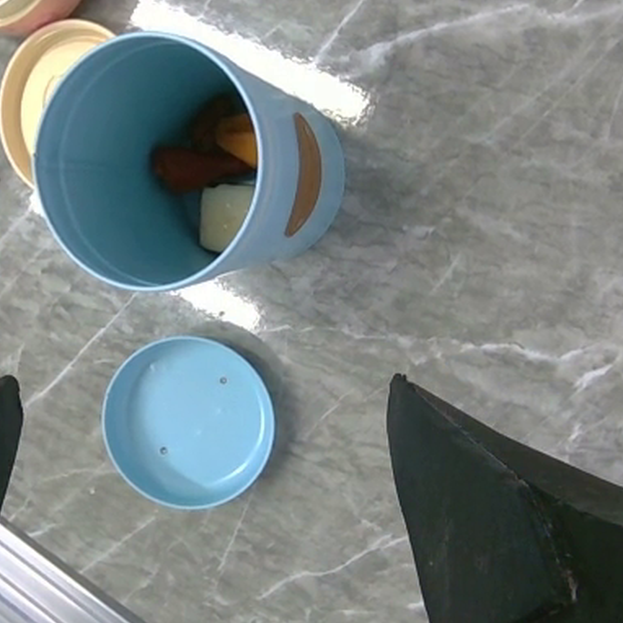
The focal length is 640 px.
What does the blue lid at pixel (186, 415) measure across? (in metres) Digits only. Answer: 0.111
